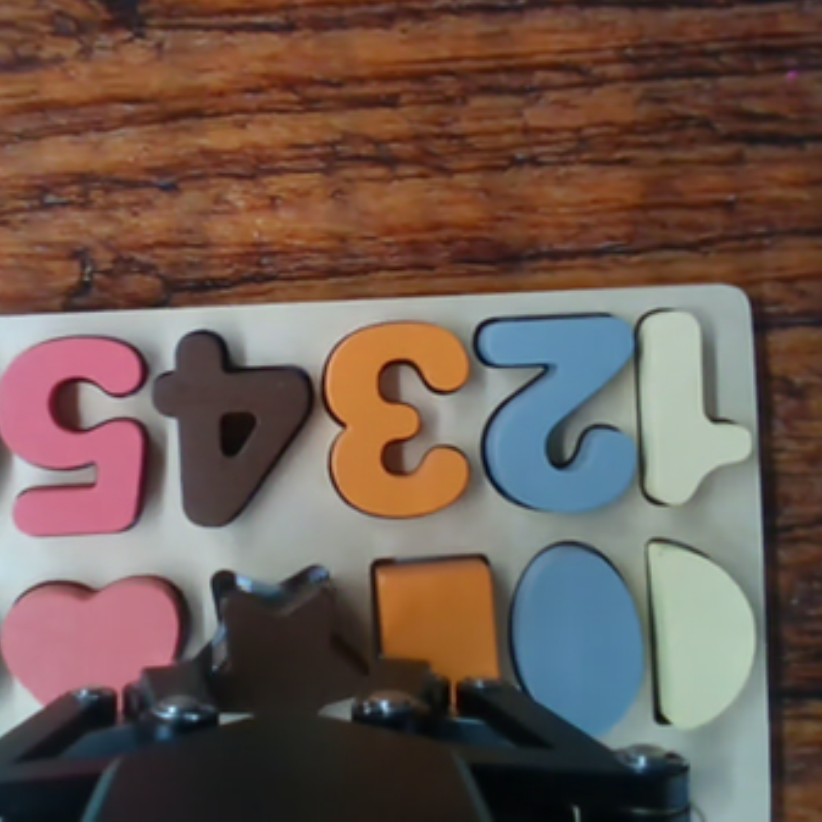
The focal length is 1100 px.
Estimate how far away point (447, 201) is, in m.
0.27
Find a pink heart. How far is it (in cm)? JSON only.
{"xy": [86, 637], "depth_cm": 24.6}
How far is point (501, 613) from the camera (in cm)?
25.7
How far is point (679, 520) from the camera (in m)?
0.26
